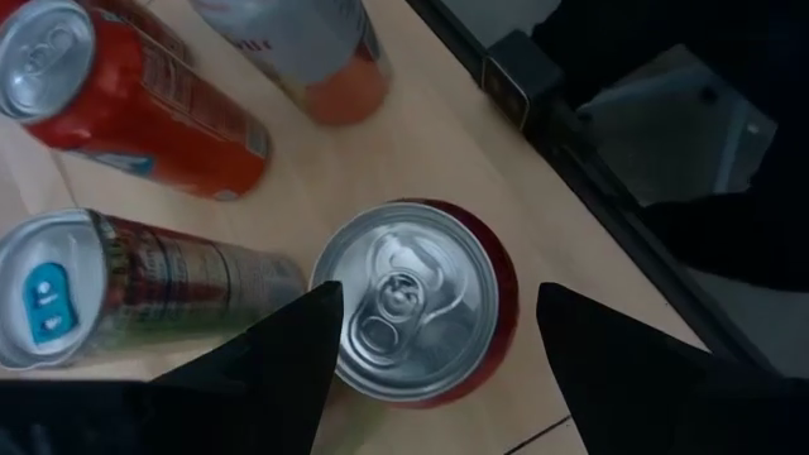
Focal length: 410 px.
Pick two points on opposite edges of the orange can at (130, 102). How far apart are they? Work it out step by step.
Actual span ≈ 6.0 cm
Endpoints: (110, 165), (151, 39)
Span in pixels = √((151 − 110)² + (165 − 39)²) = 133 px
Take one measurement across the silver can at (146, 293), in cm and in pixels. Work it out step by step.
Actual span ≈ 4.2 cm
Endpoints: (132, 222), (156, 340)
Span in pixels = √((156 − 132)² + (340 − 222)²) = 120 px
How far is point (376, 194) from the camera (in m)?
0.256
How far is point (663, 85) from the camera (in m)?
0.267
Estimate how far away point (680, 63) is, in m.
0.268
